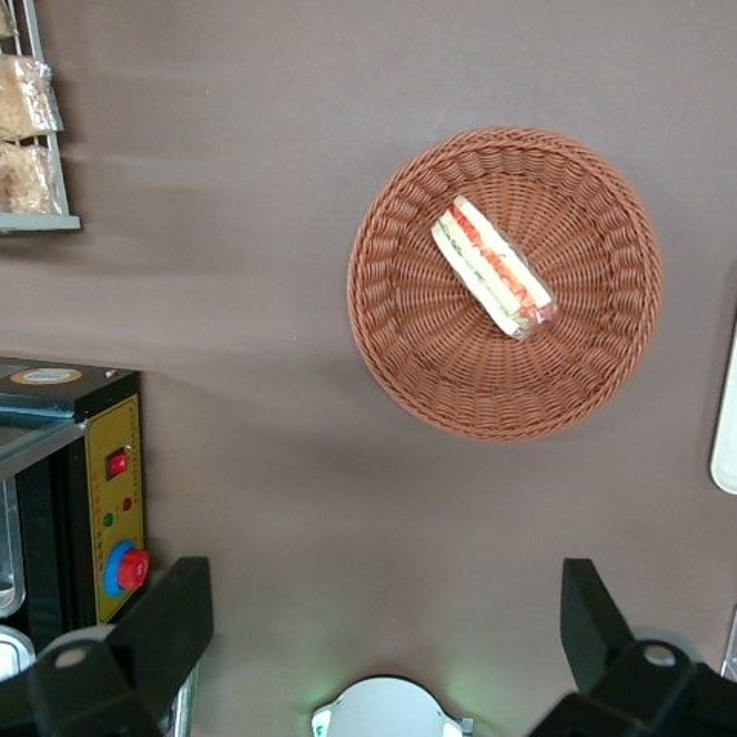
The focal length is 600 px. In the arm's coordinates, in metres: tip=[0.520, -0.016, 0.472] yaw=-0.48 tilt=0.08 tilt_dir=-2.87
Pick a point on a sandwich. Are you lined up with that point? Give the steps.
Sandwich: pixel (493, 269)
Going straight down, the gripper lands at: (445, 330)
Error right in the picture: about 0.045 m
Error up in the picture: about 0.065 m
Picture right, in the arm's axes = (cos(yaw), sin(yaw)) = (cos(-0.48), sin(-0.48)) = (0.887, -0.462)
Picture up, in the arm's axes = (-sin(yaw), cos(yaw)) = (0.462, 0.887)
Move = error right * picture right + error up * picture up = 0.045 * (0.887, -0.462) + 0.065 * (0.462, 0.887) = (0.070, 0.037) m
Target = tip + move = (0.520, -0.016) + (0.070, 0.037) = (0.590, 0.021) m
Distance to move = sqrt(0.070^2 + 0.037^2) = 0.079 m
Lined up (within 0.02 m)? 0.079 >= 0.02, so no
